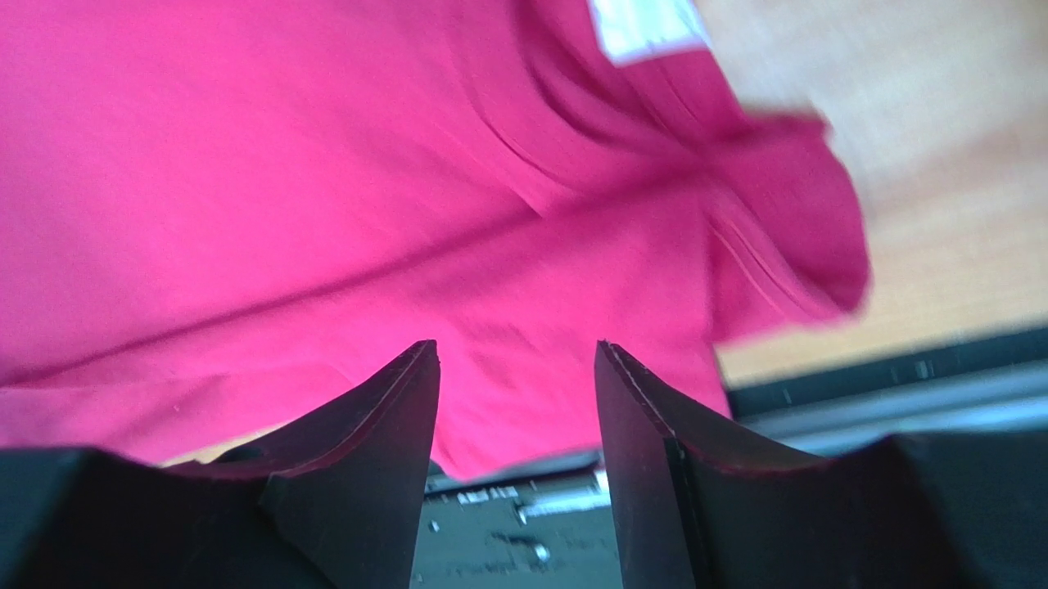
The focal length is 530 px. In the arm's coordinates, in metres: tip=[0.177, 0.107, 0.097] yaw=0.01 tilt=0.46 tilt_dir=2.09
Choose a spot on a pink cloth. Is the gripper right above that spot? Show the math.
Pink cloth: at (322, 181)
Going straight down, the gripper lands at: (563, 243)
Error right in the image ~ -0.110 m
Error up in the image ~ 0.021 m
Image right, in the arm's axes = (cos(yaw), sin(yaw)) = (cos(0.01), sin(0.01)) = (1.000, 0.010)
Image up, in the arm's axes = (-sin(yaw), cos(yaw)) = (-0.010, 1.000)
Move = error right * image right + error up * image up = -0.110 * (1.000, 0.010) + 0.021 * (-0.010, 1.000) = (-0.110, 0.020) m
Goal = tip + move = (0.177, 0.107) + (-0.110, 0.020) = (0.067, 0.127) m
Distance to move = sqrt((-0.110)**2 + 0.020**2) = 0.112 m
Lined up (within 0.02 m)? 0.112 >= 0.02, so no
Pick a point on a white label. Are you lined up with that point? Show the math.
White label: at (649, 29)
Going straight down, the gripper lands at: (563, 243)
Error right in the image ~ 0.027 m
Error up in the image ~ 0.081 m
Image right, in the arm's axes = (cos(yaw), sin(yaw)) = (cos(0.01), sin(0.01)) = (1.000, 0.010)
Image up, in the arm's axes = (-sin(yaw), cos(yaw)) = (-0.010, 1.000)
Move = error right * image right + error up * image up = 0.027 * (1.000, 0.010) + 0.081 * (-0.010, 1.000) = (0.026, 0.081) m
Goal = tip + move = (0.177, 0.107) + (0.026, 0.081) = (0.203, 0.188) m
Distance to move = sqrt(0.026**2 + 0.081**2) = 0.085 m
Lined up (within 0.02 m)? 0.085 >= 0.02, so no
